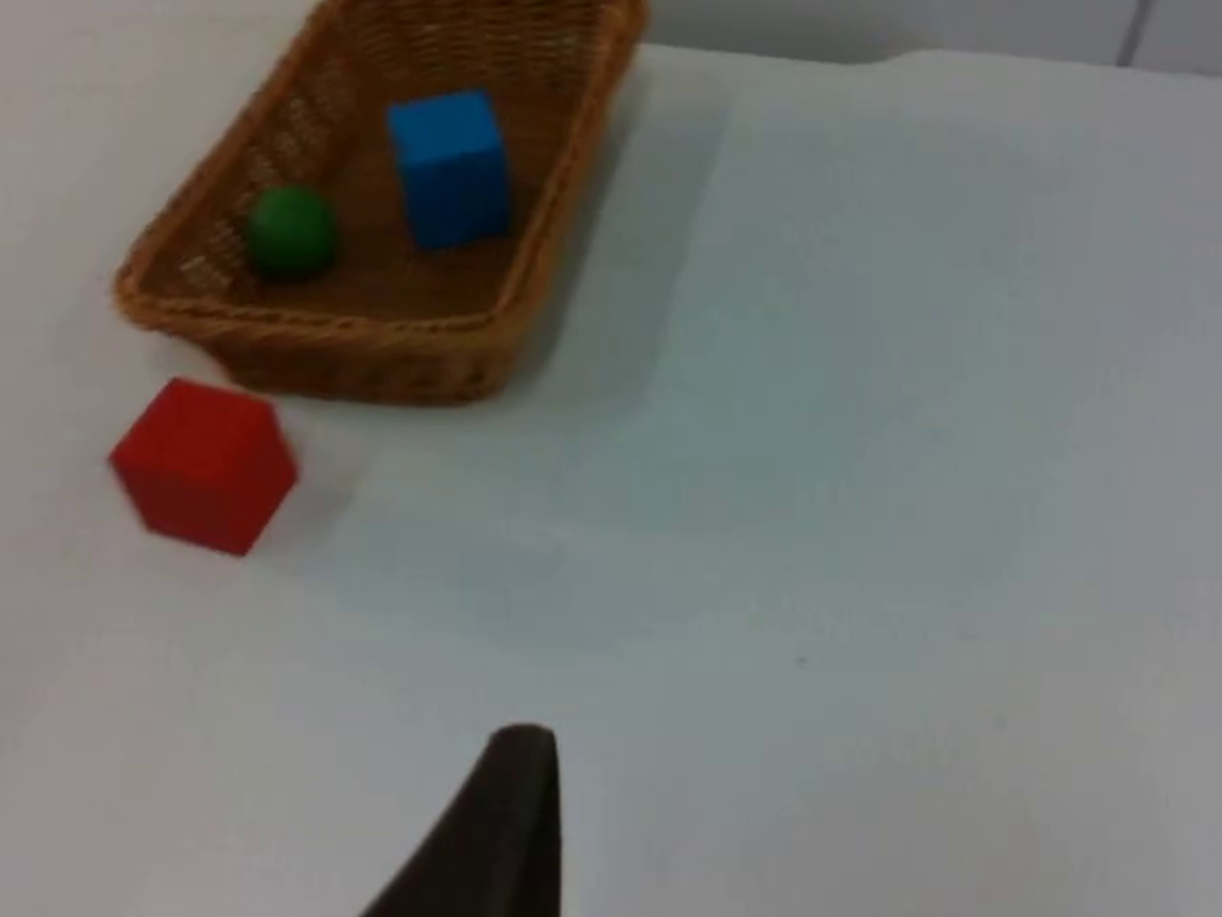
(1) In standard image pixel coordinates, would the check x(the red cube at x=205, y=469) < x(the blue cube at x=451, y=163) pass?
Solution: yes
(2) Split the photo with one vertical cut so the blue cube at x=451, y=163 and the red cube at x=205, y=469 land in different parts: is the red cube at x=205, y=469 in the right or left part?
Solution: left
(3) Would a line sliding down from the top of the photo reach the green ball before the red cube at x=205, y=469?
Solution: yes
